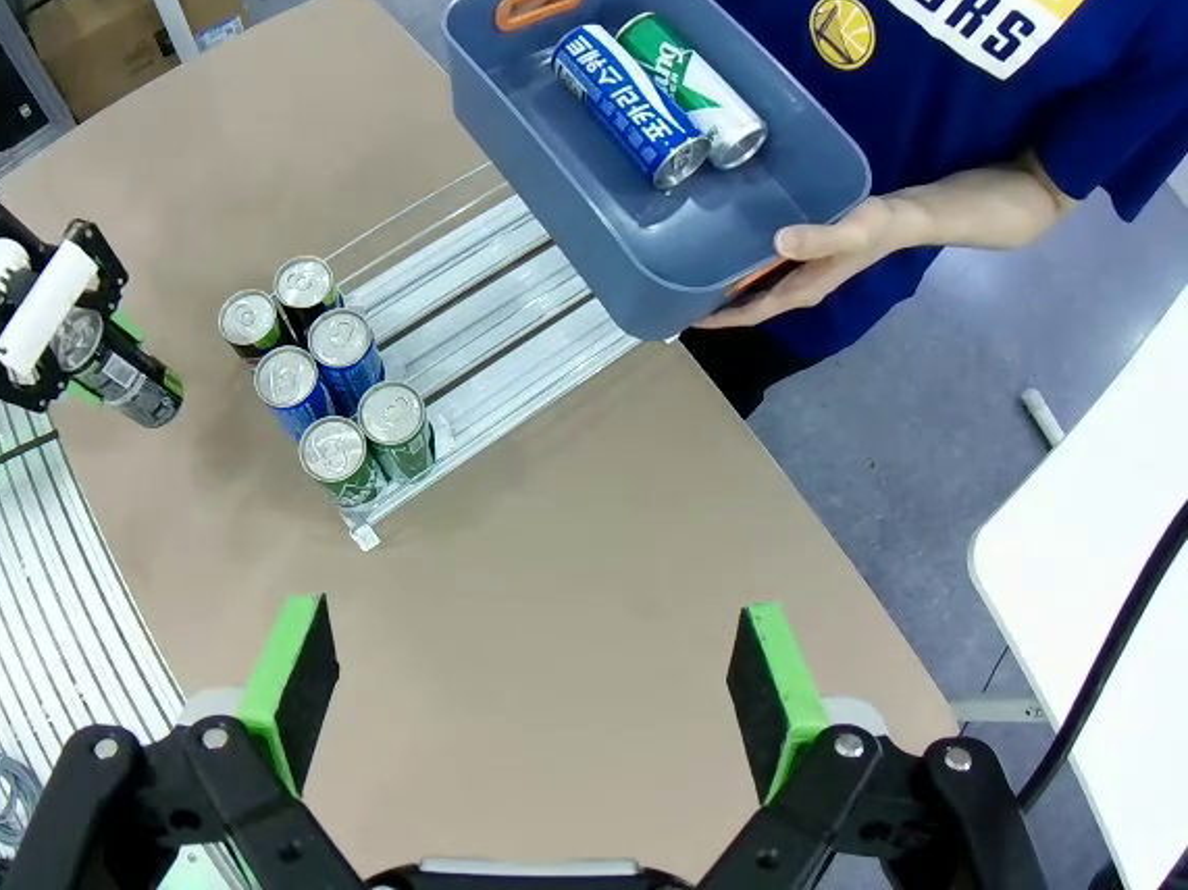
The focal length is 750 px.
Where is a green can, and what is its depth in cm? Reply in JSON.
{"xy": [390, 412], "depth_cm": 56.9}
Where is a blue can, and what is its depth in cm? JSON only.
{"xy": [344, 348], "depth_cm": 58.4}
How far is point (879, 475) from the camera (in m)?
1.66
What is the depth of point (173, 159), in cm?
81.1
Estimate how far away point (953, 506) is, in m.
1.64
